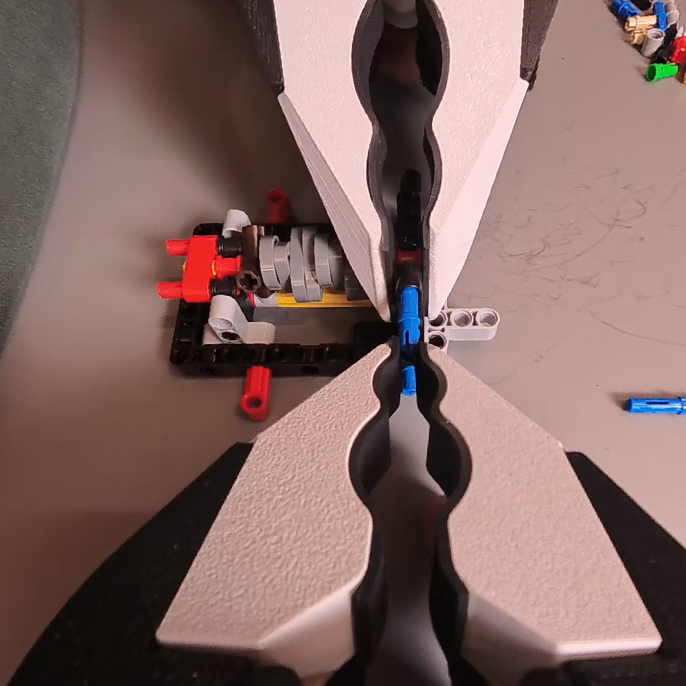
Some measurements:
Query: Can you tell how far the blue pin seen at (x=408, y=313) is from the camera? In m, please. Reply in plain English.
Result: The blue pin seen at (x=408, y=313) has a depth from the camera of 0.142 m.
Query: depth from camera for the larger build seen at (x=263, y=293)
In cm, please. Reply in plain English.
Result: From where the picture was taken, the larger build seen at (x=263, y=293) is about 17.0 cm away.
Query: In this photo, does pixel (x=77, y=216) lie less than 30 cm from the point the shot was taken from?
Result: Yes.
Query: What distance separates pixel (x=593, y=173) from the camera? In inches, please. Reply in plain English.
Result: Relative to the camera, pixel (x=593, y=173) sits at a depth of 7.9 in.
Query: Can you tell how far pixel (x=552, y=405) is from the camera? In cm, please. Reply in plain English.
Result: The distance between the lens and pixel (x=552, y=405) is 15.8 cm.
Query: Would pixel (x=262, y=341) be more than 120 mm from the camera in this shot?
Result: Yes.
